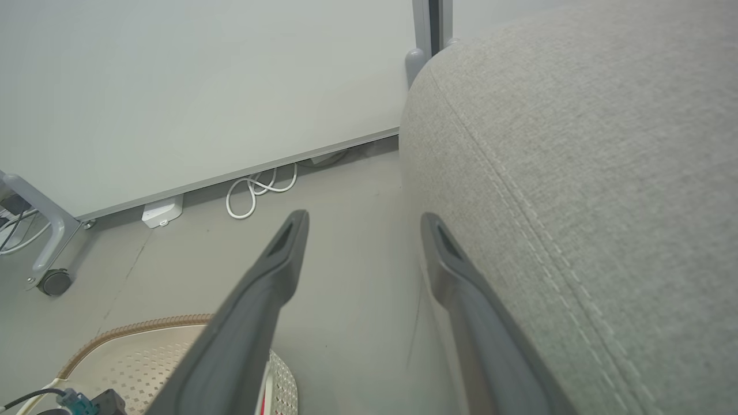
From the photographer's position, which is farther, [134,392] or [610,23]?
[134,392]

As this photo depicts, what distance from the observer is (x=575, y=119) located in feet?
0.47

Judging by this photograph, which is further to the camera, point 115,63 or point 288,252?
point 115,63

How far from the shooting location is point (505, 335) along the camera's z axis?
2.39 inches

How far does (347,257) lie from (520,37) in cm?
43.9

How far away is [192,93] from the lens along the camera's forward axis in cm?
55.6

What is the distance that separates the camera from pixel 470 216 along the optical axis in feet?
0.55

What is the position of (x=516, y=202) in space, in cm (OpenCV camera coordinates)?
(7.6, -0.2, 14.0)

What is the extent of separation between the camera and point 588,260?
0.352 feet

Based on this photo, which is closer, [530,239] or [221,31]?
[530,239]

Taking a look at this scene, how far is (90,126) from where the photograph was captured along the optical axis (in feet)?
1.86

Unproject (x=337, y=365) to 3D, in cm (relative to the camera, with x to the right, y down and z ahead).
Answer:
(-4.4, 24.3, 42.6)

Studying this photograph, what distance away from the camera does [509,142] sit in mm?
161

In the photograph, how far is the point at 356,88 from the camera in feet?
1.97

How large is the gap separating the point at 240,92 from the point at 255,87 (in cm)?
3.3

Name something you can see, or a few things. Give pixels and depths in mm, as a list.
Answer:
- caster wheel (55, 282): 641 mm
- seat (576, 173): 128 mm
- white adapter (162, 211): 742 mm

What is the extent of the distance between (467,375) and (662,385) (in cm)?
6.9

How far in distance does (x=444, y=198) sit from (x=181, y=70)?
0.58 m
